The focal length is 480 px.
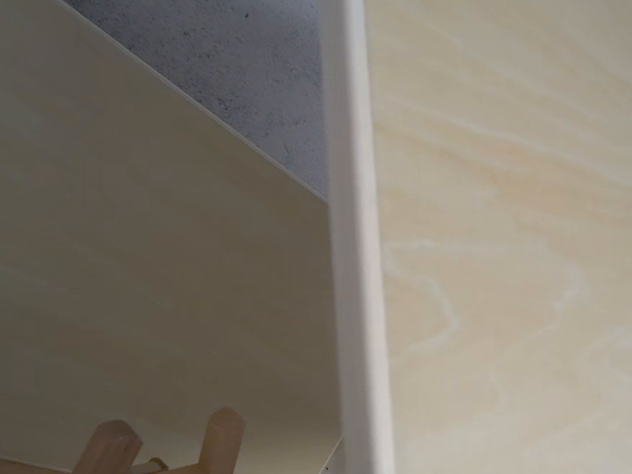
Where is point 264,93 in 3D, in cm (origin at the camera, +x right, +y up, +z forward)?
(-4.6, 14.0, 56.7)

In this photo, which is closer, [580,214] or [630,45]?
[580,214]

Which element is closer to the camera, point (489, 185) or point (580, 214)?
point (489, 185)

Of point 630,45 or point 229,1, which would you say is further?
point 229,1

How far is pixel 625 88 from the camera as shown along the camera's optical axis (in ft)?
0.504

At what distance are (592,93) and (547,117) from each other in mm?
35

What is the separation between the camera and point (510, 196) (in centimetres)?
9.5

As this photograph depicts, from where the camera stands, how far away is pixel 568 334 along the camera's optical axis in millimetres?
100

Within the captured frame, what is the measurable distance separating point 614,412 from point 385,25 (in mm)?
103

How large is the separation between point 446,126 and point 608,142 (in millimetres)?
83

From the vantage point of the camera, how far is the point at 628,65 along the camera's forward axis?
6.30 inches

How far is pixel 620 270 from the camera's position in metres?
0.126

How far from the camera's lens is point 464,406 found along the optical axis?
76 mm

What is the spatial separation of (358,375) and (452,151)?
0.042 m

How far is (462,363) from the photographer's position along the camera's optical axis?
7.8 centimetres

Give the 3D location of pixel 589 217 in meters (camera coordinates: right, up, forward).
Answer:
(0.073, 0.005, 0.117)

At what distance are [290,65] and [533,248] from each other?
494mm

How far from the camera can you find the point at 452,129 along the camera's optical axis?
87 mm

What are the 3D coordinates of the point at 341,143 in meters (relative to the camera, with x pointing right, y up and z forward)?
(0.005, 0.012, 0.074)

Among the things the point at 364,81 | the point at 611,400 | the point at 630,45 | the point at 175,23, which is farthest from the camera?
the point at 175,23

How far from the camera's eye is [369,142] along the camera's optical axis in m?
0.073

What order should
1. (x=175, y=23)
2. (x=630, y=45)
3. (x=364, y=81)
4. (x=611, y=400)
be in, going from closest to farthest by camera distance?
(x=364, y=81) < (x=611, y=400) < (x=630, y=45) < (x=175, y=23)

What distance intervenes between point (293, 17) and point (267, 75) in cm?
6.1
